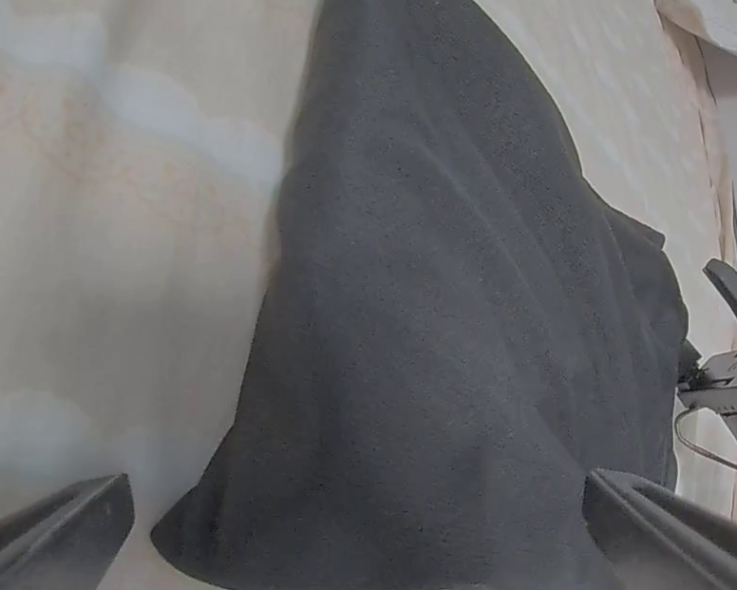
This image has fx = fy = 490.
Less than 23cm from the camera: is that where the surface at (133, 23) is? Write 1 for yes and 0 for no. 1
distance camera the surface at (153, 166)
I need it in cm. 11cm from the camera.
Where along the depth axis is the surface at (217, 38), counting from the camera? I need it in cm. 12cm, roughly.
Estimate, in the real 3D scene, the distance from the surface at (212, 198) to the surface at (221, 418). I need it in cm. Estimated: 5cm.
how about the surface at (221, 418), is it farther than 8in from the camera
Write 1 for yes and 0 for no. 0
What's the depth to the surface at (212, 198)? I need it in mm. Approximately 116mm.
